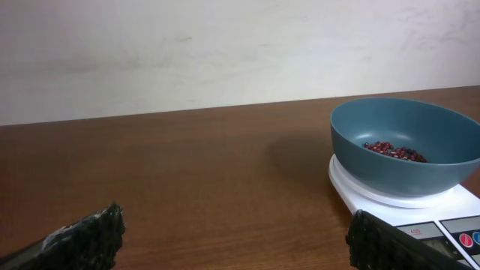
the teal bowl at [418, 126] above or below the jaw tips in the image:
Above.
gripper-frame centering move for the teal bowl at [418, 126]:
Right 25.8 cm / down 6.9 cm.
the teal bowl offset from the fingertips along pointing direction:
24.9 cm.
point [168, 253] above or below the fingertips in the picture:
Below.
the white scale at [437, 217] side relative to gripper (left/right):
Right.
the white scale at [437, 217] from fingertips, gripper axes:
Right 22.3 cm / down 13.1 cm / forward 13.3 cm.
